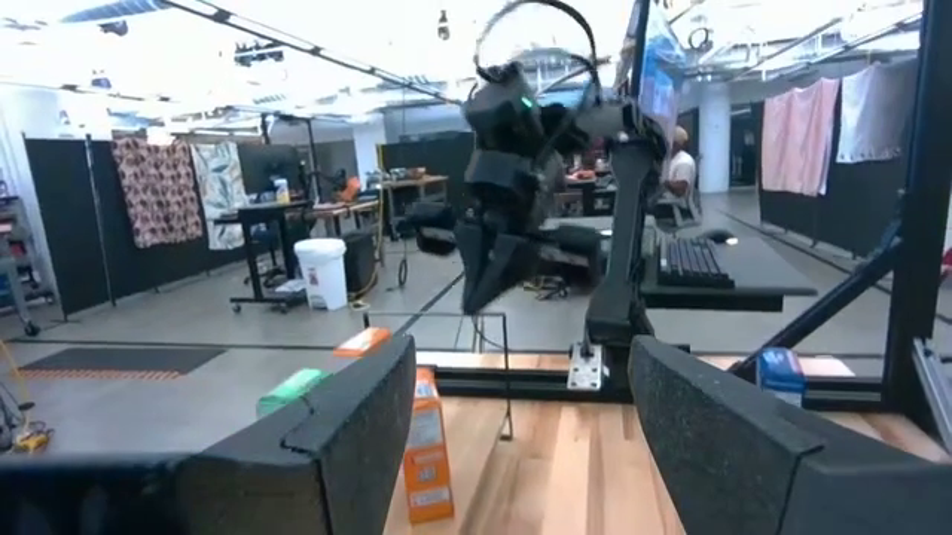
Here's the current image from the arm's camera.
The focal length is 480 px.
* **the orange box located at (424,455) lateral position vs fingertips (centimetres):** left 6.2
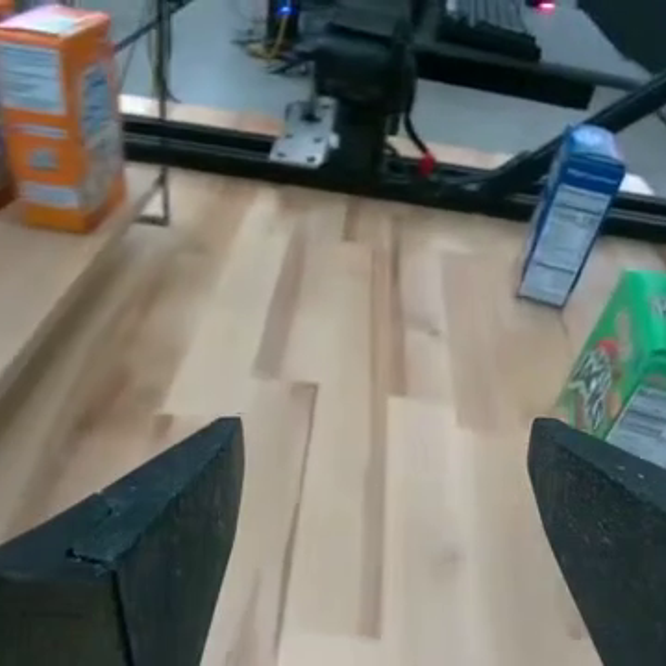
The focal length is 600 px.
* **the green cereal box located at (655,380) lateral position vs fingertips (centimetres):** right 12.3
